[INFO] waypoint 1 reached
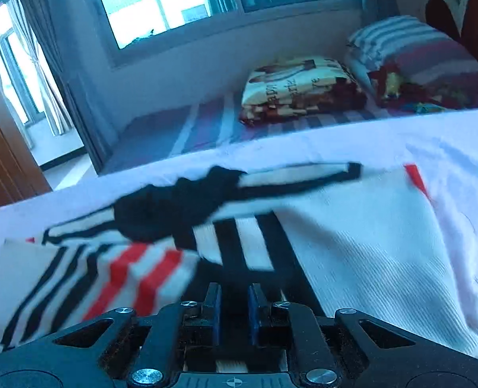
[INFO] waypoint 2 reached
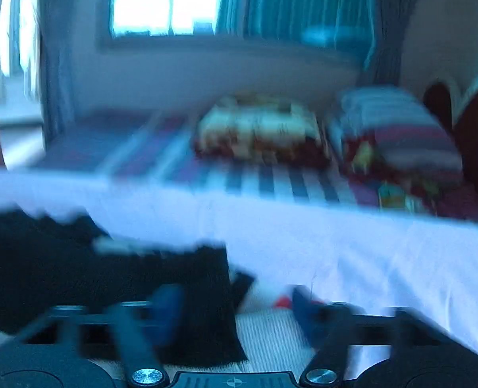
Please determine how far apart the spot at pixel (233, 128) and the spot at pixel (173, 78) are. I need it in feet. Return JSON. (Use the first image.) {"answer_ft": 2.3}
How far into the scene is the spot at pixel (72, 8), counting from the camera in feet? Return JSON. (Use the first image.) {"answer_ft": 4.3}
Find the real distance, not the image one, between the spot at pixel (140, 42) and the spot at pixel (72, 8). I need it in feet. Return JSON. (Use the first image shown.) {"answer_ft": 1.7}
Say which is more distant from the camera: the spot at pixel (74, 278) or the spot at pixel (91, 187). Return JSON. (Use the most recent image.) {"answer": "spot at pixel (91, 187)"}
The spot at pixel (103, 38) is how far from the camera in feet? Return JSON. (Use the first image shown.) {"answer_ft": 4.9}
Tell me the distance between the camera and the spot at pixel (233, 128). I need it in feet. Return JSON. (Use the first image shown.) {"answer_ft": 3.9}
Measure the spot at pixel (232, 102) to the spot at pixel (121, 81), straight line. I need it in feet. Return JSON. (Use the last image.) {"answer_ft": 2.3}
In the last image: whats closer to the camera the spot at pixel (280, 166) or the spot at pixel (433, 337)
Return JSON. {"answer": "spot at pixel (433, 337)"}
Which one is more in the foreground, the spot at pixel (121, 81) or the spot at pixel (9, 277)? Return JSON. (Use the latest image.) {"answer": "spot at pixel (9, 277)"}
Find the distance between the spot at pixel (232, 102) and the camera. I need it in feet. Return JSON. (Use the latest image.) {"answer_ft": 4.4}
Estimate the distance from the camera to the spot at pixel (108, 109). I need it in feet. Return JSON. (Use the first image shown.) {"answer_ft": 5.6}
